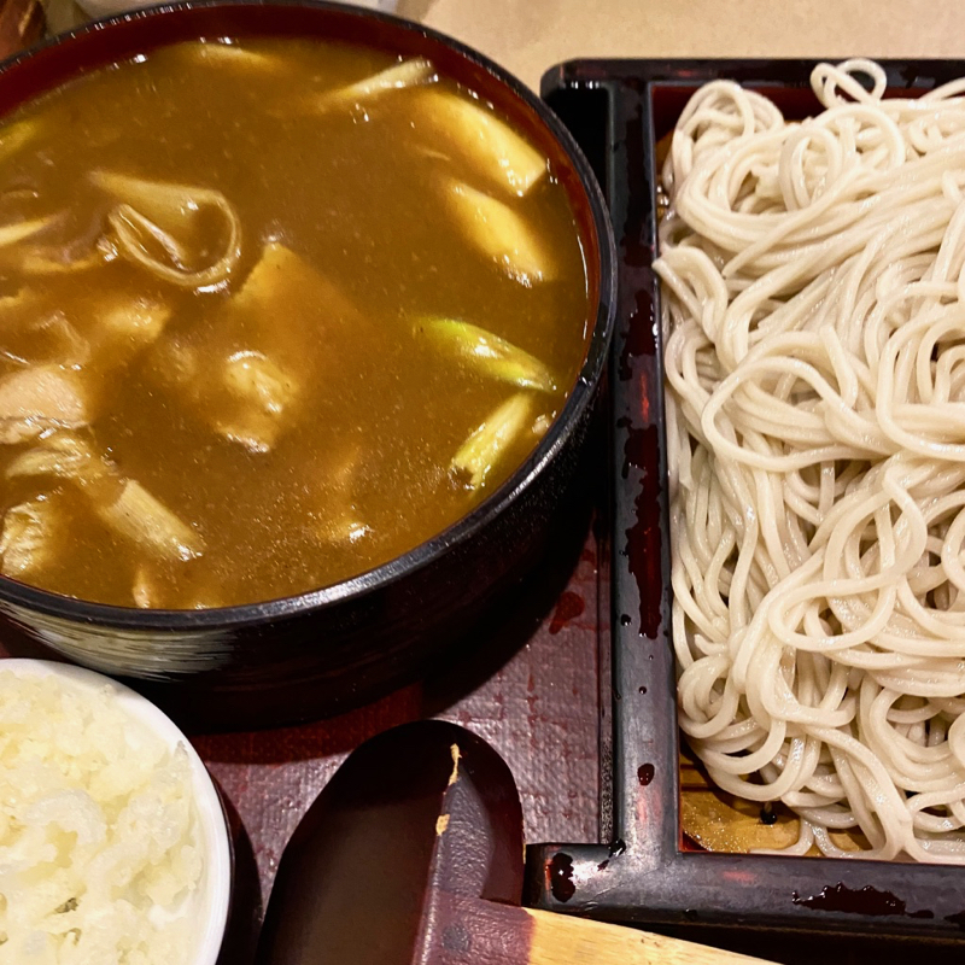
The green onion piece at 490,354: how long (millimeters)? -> roughly 37 mm
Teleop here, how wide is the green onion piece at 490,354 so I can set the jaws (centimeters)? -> roughly 1.0 cm
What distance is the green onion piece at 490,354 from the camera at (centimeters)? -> roughly 33.9 cm
